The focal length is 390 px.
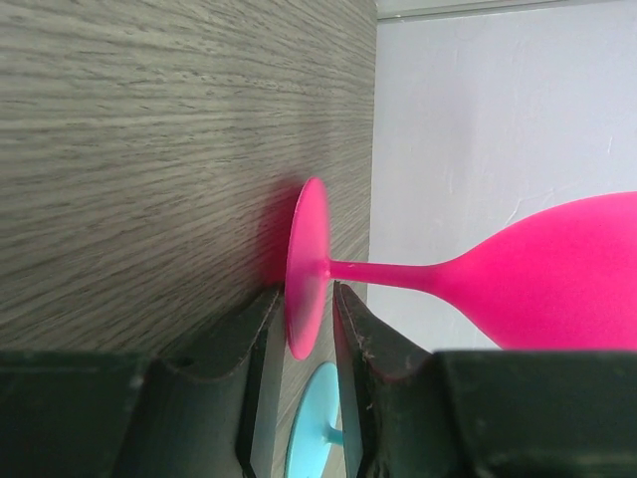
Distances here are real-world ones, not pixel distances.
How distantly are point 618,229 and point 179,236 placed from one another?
0.145m

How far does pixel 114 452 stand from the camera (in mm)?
33

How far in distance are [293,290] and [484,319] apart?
0.075 m

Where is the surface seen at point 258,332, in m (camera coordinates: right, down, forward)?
(-0.013, 0.021, 0.094)

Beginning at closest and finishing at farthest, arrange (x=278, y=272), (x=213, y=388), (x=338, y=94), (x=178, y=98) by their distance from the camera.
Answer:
(x=213, y=388)
(x=178, y=98)
(x=278, y=272)
(x=338, y=94)

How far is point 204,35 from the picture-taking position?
0.099 metres

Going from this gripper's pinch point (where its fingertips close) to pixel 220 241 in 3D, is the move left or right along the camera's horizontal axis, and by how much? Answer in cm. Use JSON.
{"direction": "left", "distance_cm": 2.5}

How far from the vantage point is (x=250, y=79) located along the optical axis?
120mm

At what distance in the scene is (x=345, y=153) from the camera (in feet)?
0.711

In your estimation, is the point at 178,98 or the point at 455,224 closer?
the point at 178,98

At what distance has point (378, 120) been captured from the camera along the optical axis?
325mm

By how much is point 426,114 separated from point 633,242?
20.9cm

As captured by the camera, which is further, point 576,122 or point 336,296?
point 576,122

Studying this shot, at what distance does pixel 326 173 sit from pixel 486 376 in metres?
0.166

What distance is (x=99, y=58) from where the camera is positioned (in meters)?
0.072

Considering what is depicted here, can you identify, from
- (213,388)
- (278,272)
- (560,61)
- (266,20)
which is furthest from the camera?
(560,61)

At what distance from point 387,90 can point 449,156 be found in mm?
73

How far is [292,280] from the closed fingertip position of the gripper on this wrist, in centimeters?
1.3

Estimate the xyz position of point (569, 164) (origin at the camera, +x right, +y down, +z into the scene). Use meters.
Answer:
(0.190, -0.058, 0.286)

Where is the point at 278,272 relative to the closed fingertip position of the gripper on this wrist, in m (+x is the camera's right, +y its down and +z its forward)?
(-0.012, -0.006, 0.005)

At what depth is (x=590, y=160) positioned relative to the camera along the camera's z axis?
281mm

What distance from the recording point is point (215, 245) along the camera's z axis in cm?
11.3

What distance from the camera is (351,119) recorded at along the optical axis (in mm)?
223

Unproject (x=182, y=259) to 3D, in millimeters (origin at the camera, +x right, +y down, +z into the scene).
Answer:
(-34, 4, 100)

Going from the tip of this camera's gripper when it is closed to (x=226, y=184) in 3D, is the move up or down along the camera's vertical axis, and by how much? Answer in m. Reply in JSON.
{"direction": "up", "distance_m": 0.035}

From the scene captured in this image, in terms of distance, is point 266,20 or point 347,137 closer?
point 266,20

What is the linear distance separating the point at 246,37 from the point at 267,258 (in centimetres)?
7.2
